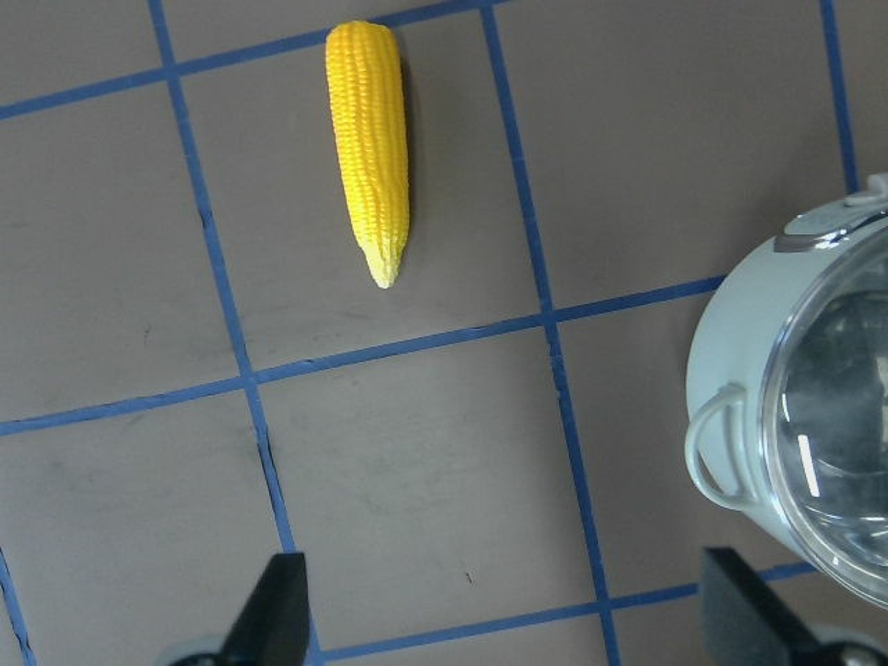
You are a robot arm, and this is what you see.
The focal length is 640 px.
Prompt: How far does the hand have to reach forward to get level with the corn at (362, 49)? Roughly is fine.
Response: 12 inches.

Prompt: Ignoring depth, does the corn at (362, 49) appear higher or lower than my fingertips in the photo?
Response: Higher.

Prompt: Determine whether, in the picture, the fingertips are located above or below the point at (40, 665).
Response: Above.

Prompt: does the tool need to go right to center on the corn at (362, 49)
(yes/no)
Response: No.

